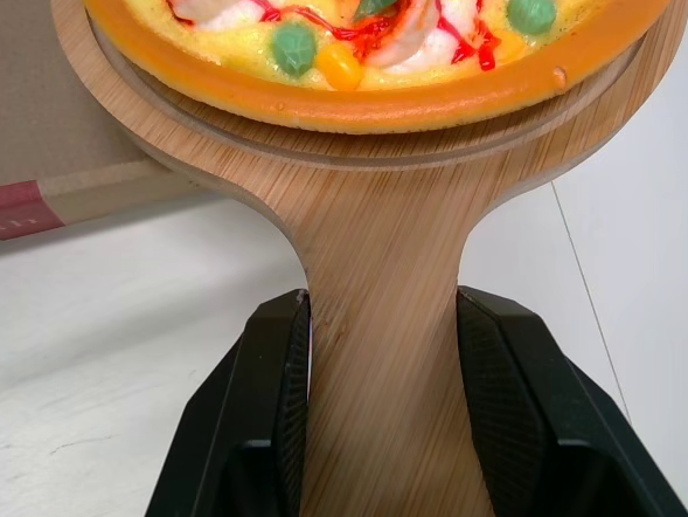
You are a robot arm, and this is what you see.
shallower of the point at (436, 380) and the point at (569, 114) = The point at (436, 380)
shallower of the point at (19, 490) and the wooden peel located at (381, 245) = The wooden peel located at (381, 245)
sensor-to-point at (417, 333) distance = 9 cm
straight-line distance the wooden peel located at (381, 245) to the point at (436, 380) = 3 cm
the point at (577, 101) distance to camera = 11 cm
